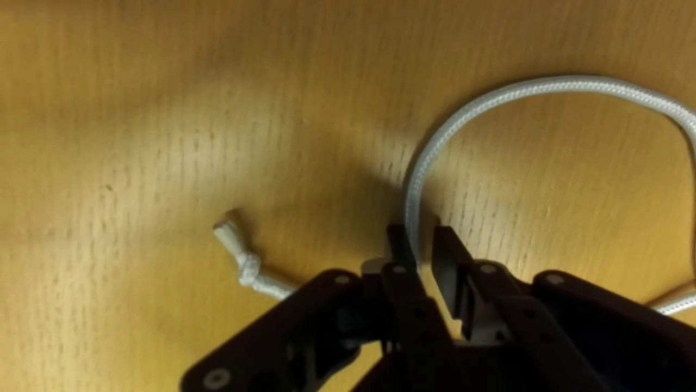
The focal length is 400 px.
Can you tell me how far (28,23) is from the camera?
12.8cm

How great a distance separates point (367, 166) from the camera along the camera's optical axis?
157 mm

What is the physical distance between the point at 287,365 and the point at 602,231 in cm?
16.0

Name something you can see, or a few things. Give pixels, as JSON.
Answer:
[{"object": "rope", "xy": [571, 83]}]

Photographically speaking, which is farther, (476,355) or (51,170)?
(51,170)

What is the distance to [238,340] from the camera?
0.094 m

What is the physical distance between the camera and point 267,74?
14.2cm

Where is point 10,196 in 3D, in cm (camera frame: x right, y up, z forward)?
(-12.2, 0.0, 14.4)

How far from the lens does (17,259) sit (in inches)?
5.95

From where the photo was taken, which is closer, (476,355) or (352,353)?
(476,355)

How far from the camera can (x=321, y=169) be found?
6.09 inches

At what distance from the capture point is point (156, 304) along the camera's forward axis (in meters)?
0.163

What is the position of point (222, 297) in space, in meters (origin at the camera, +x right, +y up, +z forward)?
(-0.053, -0.041, 0.166)

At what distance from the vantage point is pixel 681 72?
0.162 m

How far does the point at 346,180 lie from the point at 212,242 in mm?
58

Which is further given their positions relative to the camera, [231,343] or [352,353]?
[352,353]

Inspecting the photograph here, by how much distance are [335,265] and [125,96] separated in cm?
10.0

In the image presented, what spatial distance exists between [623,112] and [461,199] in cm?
7.5
